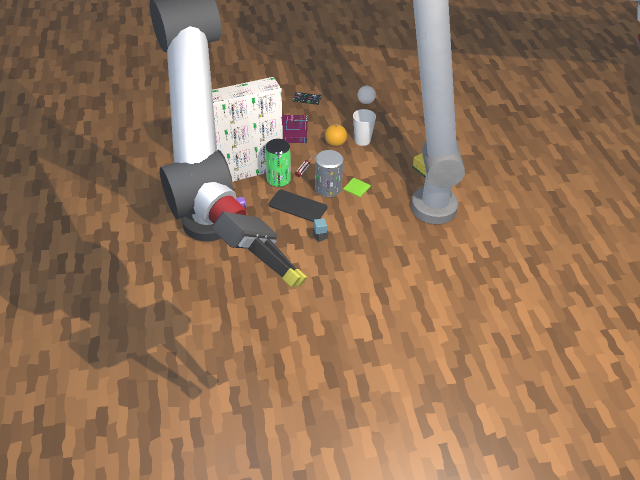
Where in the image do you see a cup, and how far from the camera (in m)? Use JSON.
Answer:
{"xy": [363, 126], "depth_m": 1.993}

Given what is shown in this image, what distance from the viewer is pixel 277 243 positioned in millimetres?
1766

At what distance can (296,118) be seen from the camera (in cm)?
210.3

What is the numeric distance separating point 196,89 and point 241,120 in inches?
18.77

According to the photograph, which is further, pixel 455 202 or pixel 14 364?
pixel 455 202

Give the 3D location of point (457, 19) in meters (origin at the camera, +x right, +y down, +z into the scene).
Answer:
(0.514, -0.825, 2.598)

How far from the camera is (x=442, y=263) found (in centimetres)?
173.0

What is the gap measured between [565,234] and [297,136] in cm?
79.7

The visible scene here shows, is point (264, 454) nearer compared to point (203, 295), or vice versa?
point (264, 454)

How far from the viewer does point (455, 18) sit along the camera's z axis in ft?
8.539

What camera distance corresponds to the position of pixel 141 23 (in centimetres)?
252.6

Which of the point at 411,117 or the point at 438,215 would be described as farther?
the point at 411,117

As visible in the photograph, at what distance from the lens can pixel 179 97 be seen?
1.319m

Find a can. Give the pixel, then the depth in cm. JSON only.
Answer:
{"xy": [328, 173], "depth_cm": 182.8}

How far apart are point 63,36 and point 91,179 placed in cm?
81.0

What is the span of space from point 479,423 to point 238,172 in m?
0.928

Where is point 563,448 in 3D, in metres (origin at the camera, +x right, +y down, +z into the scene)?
(0.486, 0.416, 1.387)

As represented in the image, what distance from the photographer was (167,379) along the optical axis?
1478 millimetres

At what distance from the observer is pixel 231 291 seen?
1.652m
